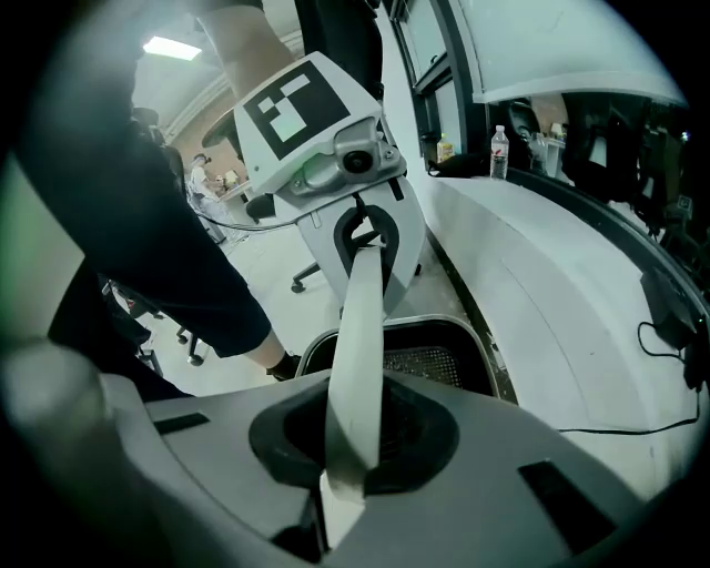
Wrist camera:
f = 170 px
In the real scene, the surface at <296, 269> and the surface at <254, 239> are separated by 1360 millimeters, point to point.
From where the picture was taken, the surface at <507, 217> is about 291 millimeters away.
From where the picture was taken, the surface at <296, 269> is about 1071 millimeters away.
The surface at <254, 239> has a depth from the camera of 1935 millimeters.
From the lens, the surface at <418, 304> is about 659 millimeters away.
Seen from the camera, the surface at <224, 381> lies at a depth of 568 millimeters.
